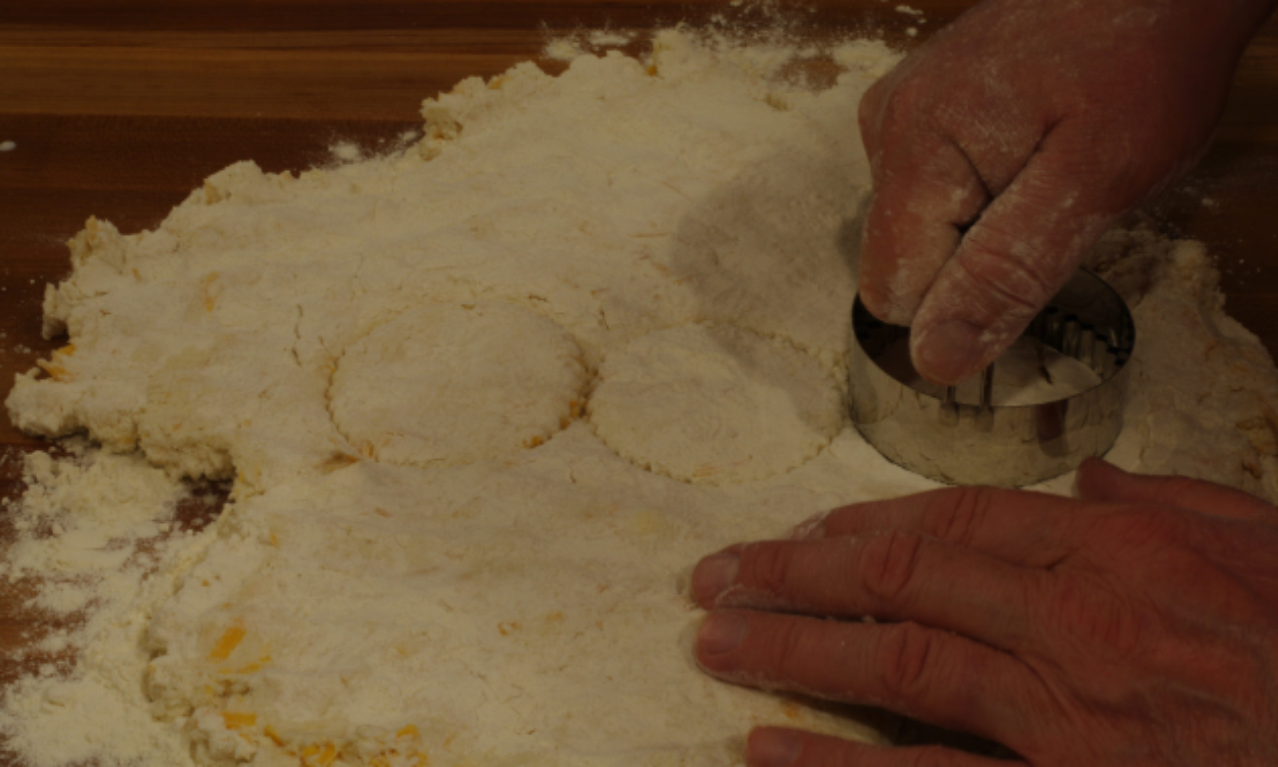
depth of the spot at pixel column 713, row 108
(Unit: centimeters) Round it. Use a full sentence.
The spot at pixel column 713, row 108 is at a depth of 60 centimeters.
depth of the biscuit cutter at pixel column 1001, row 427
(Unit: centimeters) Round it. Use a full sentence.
The biscuit cutter at pixel column 1001, row 427 is at a depth of 45 centimeters.
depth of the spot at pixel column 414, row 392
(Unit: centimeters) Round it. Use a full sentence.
The spot at pixel column 414, row 392 is at a depth of 49 centimeters.
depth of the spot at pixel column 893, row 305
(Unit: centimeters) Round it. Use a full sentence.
The spot at pixel column 893, row 305 is at a depth of 44 centimeters.
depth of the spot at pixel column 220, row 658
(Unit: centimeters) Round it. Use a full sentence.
The spot at pixel column 220, row 658 is at a depth of 42 centimeters.
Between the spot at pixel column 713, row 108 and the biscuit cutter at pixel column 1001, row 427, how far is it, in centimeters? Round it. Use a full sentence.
Between the biscuit cutter at pixel column 1001, row 427 and the spot at pixel column 713, row 108, the distance is 20 centimeters.
